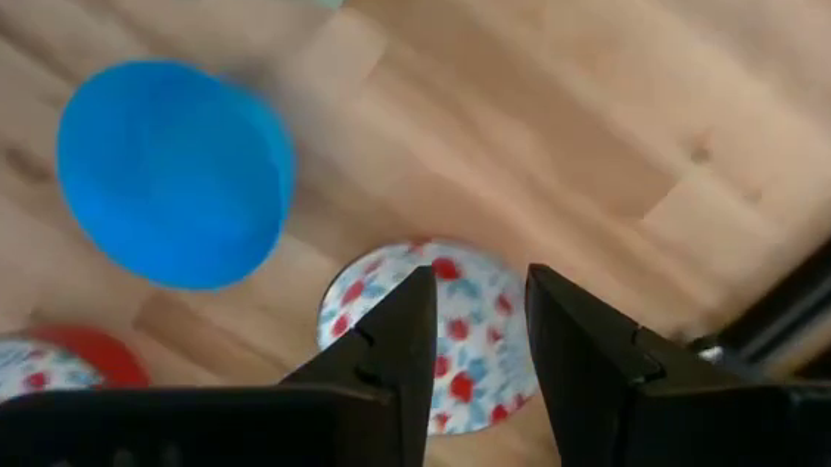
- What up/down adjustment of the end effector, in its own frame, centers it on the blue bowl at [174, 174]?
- 2.7 cm down
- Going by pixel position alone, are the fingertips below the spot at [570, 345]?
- no
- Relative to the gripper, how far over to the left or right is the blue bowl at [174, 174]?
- 16.8 cm to the left
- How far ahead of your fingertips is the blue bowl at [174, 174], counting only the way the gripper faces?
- 17.3 cm
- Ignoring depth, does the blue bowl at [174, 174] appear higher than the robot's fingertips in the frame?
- yes
